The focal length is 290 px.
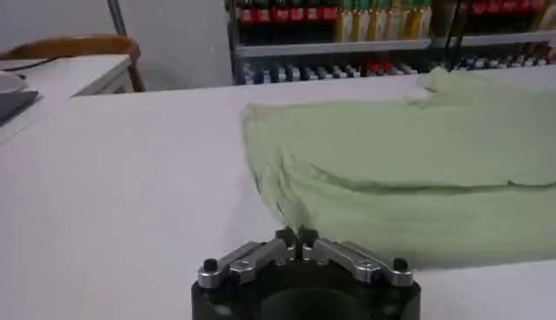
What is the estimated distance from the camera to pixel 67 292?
0.678 feet

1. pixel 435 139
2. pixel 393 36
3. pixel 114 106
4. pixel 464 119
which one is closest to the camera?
pixel 435 139

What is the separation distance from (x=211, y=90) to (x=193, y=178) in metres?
0.295

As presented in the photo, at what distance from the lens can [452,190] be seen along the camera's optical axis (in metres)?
0.290

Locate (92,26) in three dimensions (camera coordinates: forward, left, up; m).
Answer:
(1.613, 1.058, 0.778)

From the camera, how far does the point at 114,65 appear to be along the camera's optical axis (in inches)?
30.13

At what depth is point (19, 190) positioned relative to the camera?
12.21 inches

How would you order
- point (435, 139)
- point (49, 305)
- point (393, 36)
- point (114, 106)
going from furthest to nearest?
point (393, 36) > point (114, 106) > point (435, 139) > point (49, 305)

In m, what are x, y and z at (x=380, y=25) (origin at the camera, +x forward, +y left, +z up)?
(1.266, -0.453, 0.613)

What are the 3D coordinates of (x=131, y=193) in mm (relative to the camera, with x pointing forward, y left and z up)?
(303, 156, -32)

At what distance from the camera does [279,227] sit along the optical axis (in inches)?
10.13

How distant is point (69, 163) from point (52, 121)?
6.68 inches

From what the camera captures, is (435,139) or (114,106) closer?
(435,139)

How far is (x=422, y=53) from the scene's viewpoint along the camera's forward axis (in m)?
1.396

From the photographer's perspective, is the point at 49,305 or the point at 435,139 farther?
the point at 435,139

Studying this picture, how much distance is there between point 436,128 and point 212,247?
0.347 m

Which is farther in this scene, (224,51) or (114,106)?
(224,51)

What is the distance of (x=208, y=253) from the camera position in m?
0.234

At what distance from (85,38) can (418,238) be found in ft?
5.546

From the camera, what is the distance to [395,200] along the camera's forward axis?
0.280m

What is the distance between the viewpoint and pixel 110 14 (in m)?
1.589

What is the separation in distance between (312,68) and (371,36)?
12.84 inches

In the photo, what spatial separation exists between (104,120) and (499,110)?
633mm
